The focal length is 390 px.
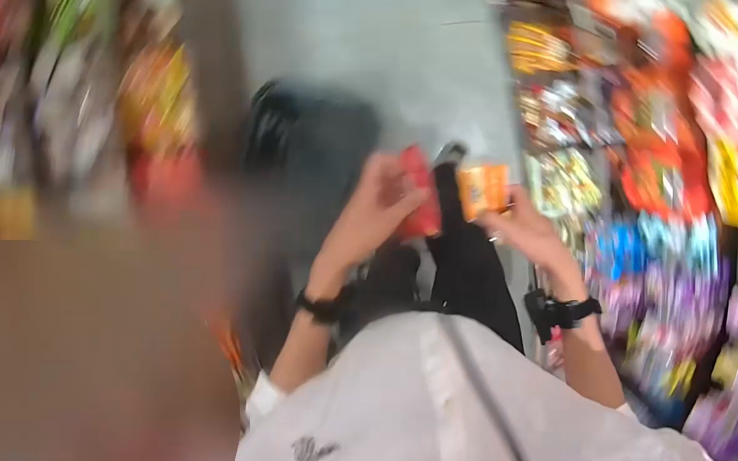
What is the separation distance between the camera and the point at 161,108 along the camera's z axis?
82.8 cm

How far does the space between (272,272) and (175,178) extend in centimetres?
47.5

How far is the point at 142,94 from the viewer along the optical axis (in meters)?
0.78

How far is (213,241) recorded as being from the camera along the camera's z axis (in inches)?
36.77

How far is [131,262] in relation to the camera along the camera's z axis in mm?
763

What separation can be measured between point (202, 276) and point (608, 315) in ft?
3.94

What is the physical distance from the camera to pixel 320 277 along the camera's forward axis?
462 mm

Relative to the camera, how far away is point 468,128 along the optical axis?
4.674ft

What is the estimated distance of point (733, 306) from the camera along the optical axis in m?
0.59

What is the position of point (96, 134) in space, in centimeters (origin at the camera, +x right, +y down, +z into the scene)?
(-59.3, -19.6, 66.7)

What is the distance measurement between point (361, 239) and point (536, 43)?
120.4cm

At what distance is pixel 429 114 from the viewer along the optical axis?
137.6cm

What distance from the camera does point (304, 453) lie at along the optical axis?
10.96 inches

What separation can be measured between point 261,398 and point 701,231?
100.1 cm

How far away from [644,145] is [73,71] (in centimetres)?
135.9

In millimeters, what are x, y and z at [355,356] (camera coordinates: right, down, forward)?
(-15, 135, 399)

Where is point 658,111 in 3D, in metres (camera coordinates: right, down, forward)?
(0.615, -0.244, 0.624)

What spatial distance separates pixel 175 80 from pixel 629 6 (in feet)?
3.69
